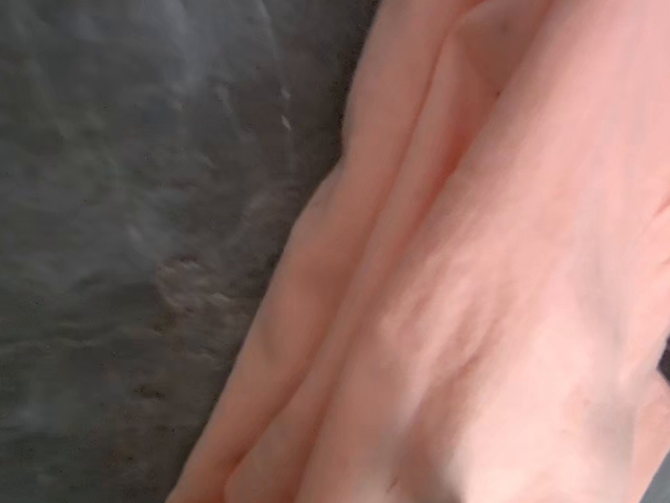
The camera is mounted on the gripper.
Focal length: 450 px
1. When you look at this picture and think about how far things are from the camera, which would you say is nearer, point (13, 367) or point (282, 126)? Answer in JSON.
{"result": "point (13, 367)"}
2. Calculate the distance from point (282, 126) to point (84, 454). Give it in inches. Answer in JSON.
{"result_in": 2.6}
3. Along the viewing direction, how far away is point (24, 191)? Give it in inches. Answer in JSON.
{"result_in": 2.5}
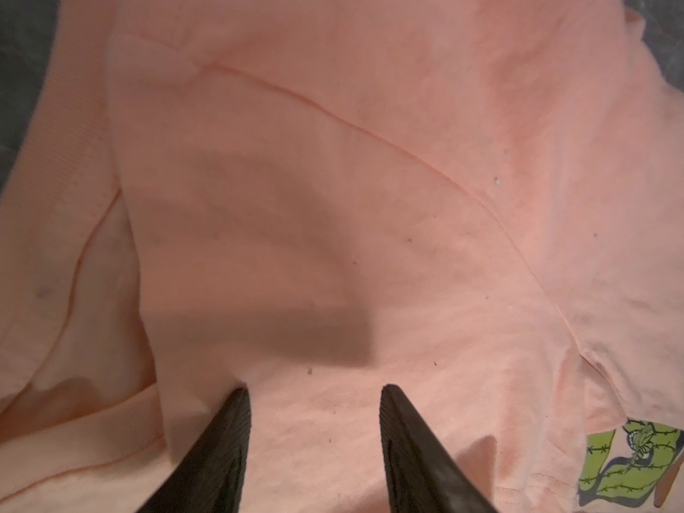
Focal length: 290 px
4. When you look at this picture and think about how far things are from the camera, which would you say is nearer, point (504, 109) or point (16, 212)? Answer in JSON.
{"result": "point (16, 212)"}
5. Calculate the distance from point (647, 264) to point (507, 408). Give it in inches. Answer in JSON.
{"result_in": 4.0}
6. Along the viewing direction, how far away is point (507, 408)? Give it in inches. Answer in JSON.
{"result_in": 5.9}
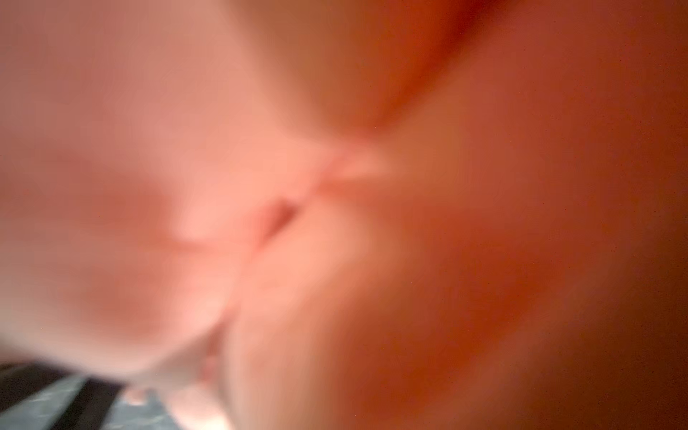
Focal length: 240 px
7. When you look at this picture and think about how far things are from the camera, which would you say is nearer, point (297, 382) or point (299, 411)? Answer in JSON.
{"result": "point (299, 411)"}
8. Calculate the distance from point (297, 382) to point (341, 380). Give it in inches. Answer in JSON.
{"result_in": 0.7}
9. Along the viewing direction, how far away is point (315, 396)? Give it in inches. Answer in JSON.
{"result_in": 3.4}
